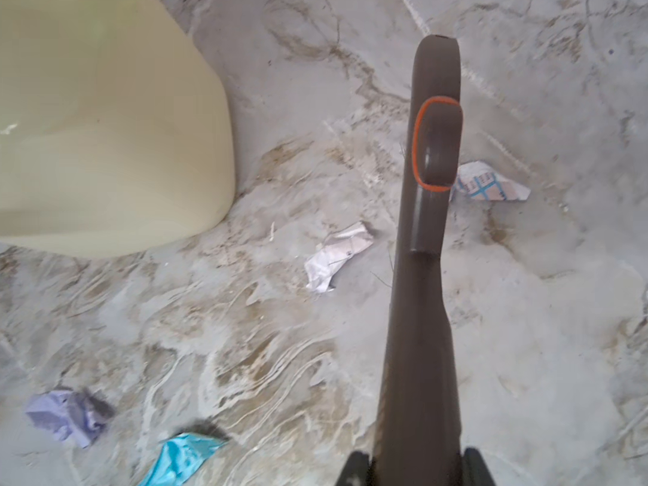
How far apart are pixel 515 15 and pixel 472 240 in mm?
228

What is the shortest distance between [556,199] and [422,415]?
0.309m

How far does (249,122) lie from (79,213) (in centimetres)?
18.1

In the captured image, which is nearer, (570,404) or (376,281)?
(570,404)

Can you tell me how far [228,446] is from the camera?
0.375 meters

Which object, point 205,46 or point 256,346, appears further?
point 205,46

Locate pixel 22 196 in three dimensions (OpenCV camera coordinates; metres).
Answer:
(-0.180, -0.027, 0.300)

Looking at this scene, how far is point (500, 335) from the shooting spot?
0.315 metres

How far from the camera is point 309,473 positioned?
1.131 feet

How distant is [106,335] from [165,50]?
0.840ft

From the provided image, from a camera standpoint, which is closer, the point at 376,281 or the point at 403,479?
the point at 403,479

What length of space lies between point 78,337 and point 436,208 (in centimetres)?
42.8

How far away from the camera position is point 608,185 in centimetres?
31.0

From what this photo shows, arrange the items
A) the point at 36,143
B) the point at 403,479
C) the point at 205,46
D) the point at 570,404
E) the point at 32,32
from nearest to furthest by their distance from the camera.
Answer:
the point at 403,479, the point at 32,32, the point at 36,143, the point at 570,404, the point at 205,46

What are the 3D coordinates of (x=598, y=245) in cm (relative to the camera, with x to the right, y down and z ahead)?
(23.4, 0.2, 30.2)

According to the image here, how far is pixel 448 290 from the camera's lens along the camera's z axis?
13.33 inches

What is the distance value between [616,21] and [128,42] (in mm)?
417

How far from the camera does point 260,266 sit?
407 mm

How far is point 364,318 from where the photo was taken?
0.360m

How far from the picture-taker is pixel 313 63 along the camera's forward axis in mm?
444

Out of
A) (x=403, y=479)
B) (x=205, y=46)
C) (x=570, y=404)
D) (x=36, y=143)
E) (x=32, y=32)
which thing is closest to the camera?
(x=403, y=479)

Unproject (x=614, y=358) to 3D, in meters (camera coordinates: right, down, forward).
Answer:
(0.231, 0.087, 0.280)

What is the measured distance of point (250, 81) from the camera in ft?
1.525
